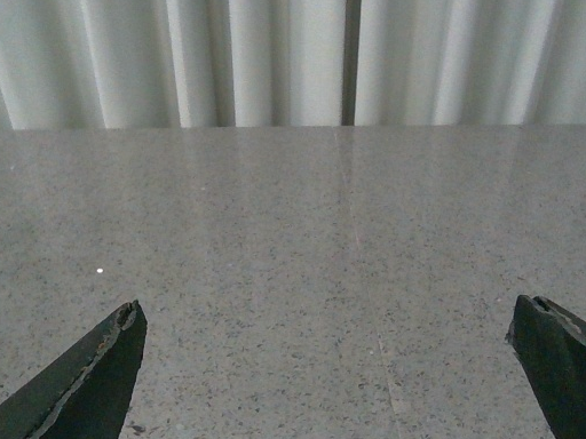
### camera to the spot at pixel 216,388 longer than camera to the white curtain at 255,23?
no

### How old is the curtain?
I can't tell its age from the photo.

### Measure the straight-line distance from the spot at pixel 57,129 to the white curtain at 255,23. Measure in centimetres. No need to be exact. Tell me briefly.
~36 centimetres

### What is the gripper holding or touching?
Nothing; it's empty.

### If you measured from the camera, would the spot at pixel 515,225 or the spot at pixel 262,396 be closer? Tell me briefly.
The spot at pixel 262,396.

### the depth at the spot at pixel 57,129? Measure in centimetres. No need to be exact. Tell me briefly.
Looks like 71 centimetres.

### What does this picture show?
A bare, speckled grey surface stretches back to a pale pleated curtain, with two dark gripper fingers at the lower corners.

